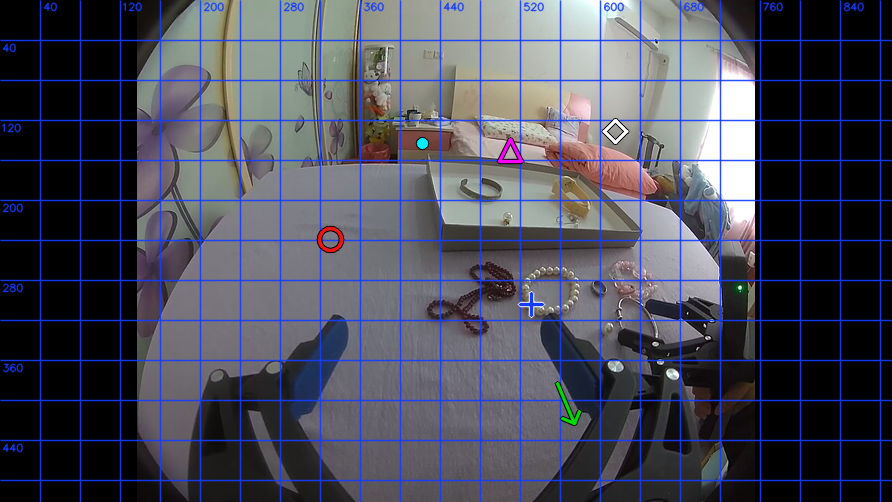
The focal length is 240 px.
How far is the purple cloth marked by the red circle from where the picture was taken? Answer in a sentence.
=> The distance between the camera and the purple cloth marked by the red circle comes out to 0.250 m.
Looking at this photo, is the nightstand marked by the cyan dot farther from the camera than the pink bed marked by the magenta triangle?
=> yep
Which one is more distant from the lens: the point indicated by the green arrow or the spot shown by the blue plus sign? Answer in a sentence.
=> In terms of distance to the camera, between the point indicated by the green arrow and the spot shown by the blue plus sign the larger belongs to the spot shown by the blue plus sign.
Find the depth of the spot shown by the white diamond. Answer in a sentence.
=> The z-distance from the camera to the spot shown by the white diamond is 2.070 m.
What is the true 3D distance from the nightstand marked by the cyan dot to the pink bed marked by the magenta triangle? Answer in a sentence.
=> The segment joining the nightstand marked by the cyan dot and the pink bed marked by the magenta triangle has a length of 0.734 m.
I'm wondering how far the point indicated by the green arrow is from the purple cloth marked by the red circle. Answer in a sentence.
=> The real-world distance between the purple cloth marked by the red circle and the point indicated by the green arrow is approximately 0.301 m.
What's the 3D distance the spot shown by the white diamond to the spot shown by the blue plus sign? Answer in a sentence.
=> The spot shown by the white diamond and the spot shown by the blue plus sign are 3.142 m apart.
